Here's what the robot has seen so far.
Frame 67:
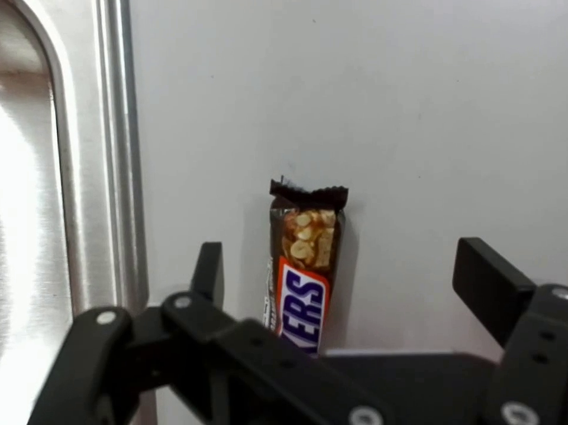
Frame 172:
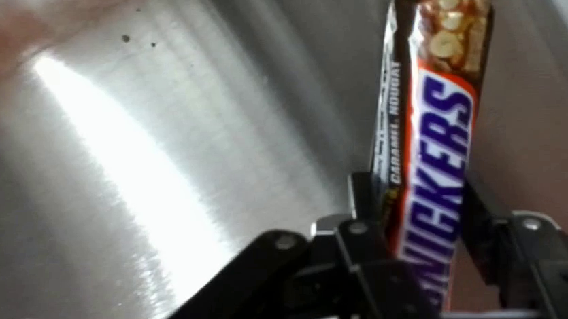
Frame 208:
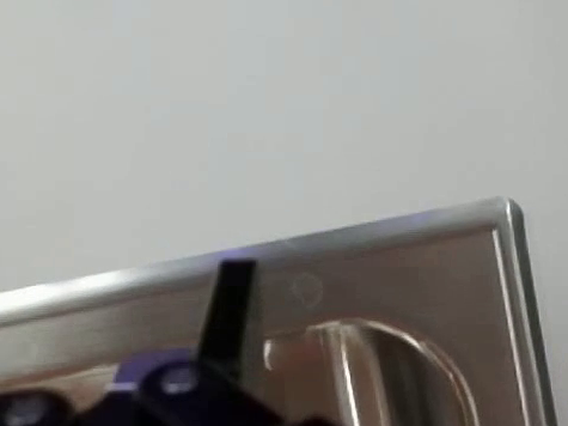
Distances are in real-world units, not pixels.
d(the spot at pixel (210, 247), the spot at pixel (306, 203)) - 4.0 centimetres
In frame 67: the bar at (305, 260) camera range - 17.9 centimetres
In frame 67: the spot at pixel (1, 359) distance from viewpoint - 30.0 centimetres
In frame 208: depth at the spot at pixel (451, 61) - 32.8 centimetres
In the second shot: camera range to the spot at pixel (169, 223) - 19.4 centimetres
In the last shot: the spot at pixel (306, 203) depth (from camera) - 33.1 centimetres
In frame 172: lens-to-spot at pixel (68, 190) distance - 19.7 centimetres
